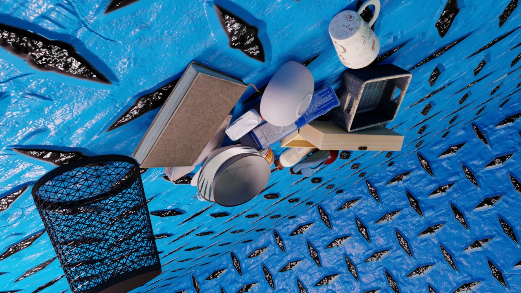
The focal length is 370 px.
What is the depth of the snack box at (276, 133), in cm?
88.2
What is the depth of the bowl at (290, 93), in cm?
75.3
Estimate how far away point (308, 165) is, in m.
1.188
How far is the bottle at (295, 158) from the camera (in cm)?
122.8
